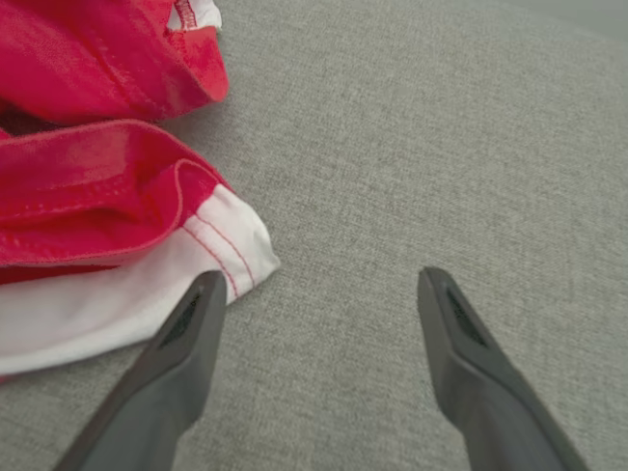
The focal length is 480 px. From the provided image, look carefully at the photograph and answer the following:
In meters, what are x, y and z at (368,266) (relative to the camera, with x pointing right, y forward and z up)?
(0.017, 0.145, -0.010)

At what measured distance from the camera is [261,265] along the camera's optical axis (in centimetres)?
13.2

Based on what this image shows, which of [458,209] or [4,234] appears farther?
[458,209]

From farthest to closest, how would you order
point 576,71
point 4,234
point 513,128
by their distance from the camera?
point 576,71 → point 513,128 → point 4,234

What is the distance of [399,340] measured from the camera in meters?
0.133

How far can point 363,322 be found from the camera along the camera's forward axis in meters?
0.134

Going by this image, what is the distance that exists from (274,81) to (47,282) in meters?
0.112

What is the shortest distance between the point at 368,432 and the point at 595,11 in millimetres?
606

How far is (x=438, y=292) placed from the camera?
0.094 meters

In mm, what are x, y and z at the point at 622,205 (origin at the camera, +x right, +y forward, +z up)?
(122, 186, 12)

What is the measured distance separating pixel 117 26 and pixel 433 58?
15.3cm

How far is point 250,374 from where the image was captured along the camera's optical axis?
121mm

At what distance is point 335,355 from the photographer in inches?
5.03

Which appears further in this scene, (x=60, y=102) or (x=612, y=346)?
(x=612, y=346)

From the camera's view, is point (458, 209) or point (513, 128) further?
point (513, 128)

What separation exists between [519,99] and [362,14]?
8.7 cm

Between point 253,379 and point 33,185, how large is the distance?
0.067 meters

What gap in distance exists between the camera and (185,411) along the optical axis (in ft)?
0.263

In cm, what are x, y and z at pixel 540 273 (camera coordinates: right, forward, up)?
(7.5, 15.7, -1.3)

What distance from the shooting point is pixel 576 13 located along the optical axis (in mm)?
546

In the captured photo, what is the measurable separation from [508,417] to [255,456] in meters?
0.065

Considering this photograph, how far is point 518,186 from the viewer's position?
0.180 metres

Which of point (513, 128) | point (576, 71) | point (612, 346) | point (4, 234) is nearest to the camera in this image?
point (4, 234)
